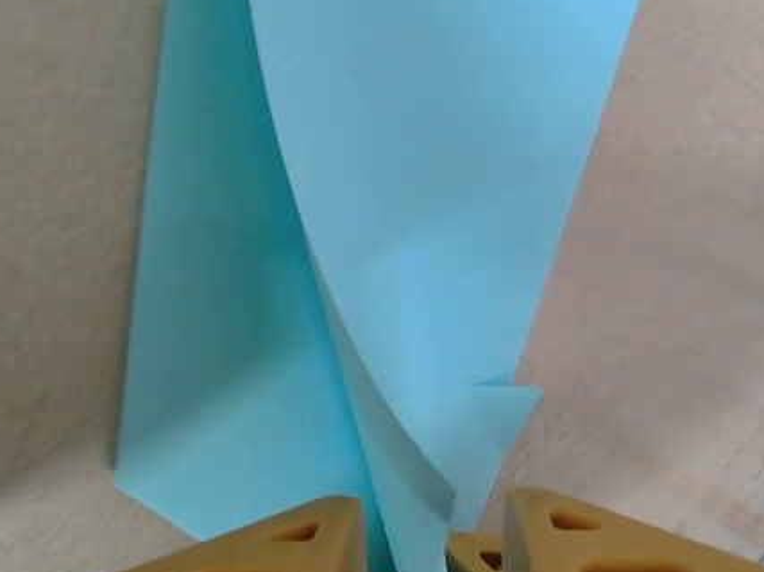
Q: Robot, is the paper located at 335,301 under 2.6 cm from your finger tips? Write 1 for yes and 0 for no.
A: 0
